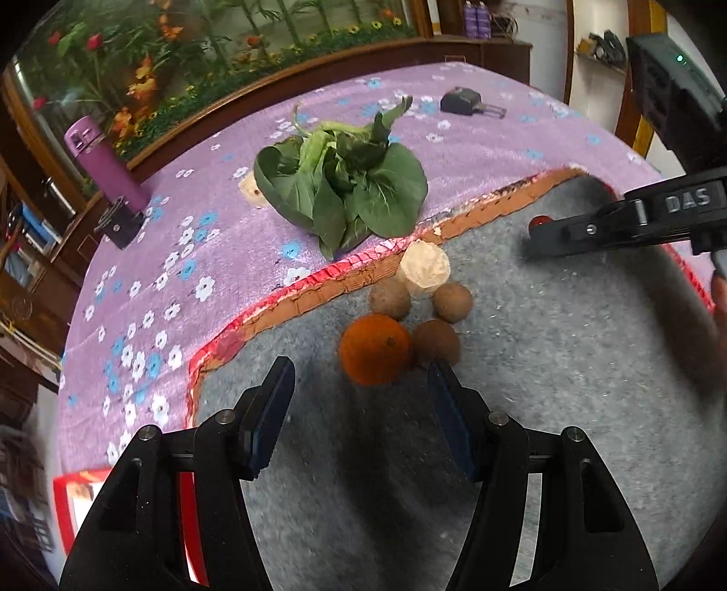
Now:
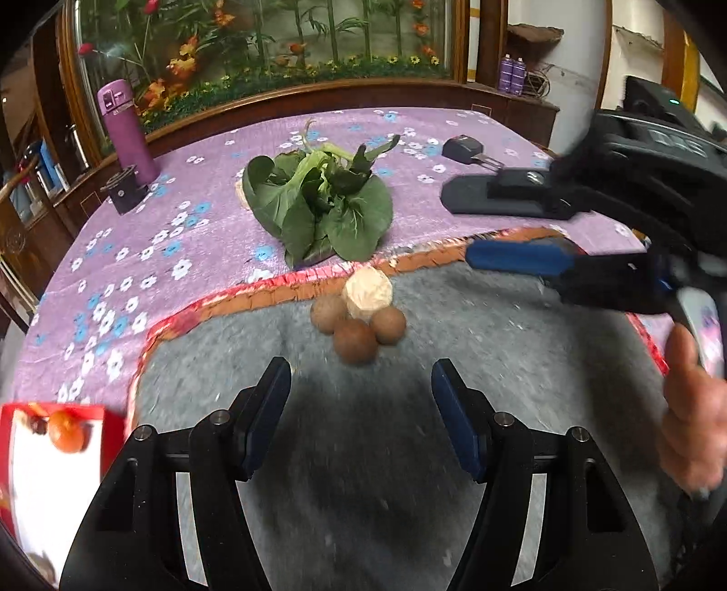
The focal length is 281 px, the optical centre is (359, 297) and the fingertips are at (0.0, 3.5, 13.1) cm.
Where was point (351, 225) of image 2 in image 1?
[380, 200]
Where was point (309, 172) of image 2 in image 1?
[326, 152]
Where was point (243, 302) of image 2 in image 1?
[289, 308]
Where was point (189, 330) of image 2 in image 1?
[236, 353]
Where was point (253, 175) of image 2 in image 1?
[265, 169]
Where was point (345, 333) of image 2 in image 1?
[411, 317]
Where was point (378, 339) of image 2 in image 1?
[445, 318]
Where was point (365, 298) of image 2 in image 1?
[424, 275]
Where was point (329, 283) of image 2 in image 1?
[376, 266]
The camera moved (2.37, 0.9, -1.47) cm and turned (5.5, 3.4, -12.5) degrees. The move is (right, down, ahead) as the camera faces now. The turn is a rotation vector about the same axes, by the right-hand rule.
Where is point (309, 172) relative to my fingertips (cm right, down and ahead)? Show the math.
Same point in image 1: (326, 152)
Lens distortion: too large to triangulate
Depth by eye ≈ 18.5 cm
Right of the camera ≈ -3.6 cm
Down from the camera ≈ -9.0 cm
Offset = (right, down, depth) − fingertips = (-3.6, -9.0, 18.5) − (0.0, 3.5, 13.1) = (-3.6, -12.5, 5.4) cm
If I closed now, would that point be between the fingertips? no
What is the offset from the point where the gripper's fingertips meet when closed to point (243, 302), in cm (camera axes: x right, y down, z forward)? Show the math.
Same point in image 1: (289, 308)
Lens distortion: too large to triangulate
Depth by eye ≈ 17.9 cm
Right of the camera ≈ -7.9 cm
Down from the camera ≈ 0.3 cm
Offset = (right, down, depth) − fingertips = (-7.9, 0.3, 17.9) − (0.0, 3.5, 13.1) = (-7.9, -3.2, 4.8) cm
If I closed now, would that point be between the fingertips? no
